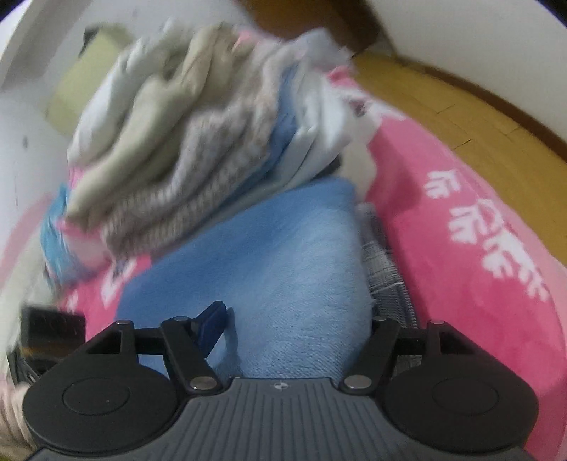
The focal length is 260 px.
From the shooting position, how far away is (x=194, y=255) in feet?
0.581

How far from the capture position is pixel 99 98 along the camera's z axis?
0.192m

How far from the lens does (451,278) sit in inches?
5.67

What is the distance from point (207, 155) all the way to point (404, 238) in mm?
156

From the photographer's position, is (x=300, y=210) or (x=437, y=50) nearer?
(x=300, y=210)

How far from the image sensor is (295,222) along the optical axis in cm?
14.5

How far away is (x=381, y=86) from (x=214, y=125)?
5.662ft

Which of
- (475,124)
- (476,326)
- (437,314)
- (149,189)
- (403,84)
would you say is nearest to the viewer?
(476,326)

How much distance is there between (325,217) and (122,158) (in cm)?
17.2

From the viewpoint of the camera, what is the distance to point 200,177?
0.188 metres

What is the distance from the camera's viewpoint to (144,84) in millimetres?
174

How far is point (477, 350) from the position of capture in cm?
6.1

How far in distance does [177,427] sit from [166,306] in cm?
14.1

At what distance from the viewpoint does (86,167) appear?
23.1 cm

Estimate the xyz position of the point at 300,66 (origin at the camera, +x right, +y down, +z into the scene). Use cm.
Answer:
(1.9, -16.8, 20.8)

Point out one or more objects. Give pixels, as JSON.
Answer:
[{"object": "grey plaid garment", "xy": [385, 270]}, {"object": "blue fleece garment", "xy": [269, 262]}]

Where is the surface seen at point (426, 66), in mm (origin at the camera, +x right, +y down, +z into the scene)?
(841, -1027, 1096)

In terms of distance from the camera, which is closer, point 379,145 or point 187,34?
point 187,34
